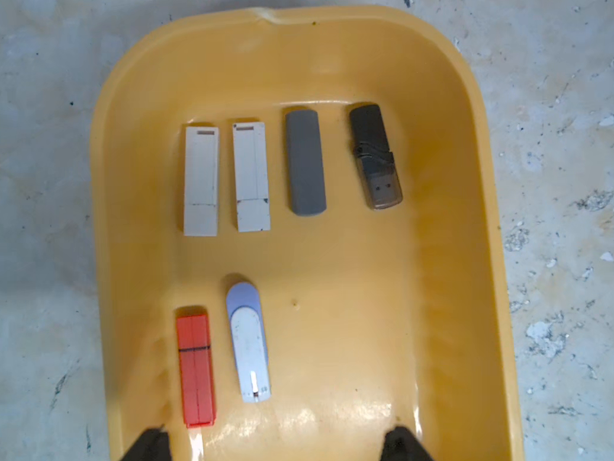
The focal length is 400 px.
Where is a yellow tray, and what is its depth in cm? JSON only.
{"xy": [381, 289], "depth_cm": 22.6}
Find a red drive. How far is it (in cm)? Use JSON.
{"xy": [196, 365], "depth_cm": 21.2}
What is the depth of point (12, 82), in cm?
22.5
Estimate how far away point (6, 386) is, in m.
0.216
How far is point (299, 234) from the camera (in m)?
0.226
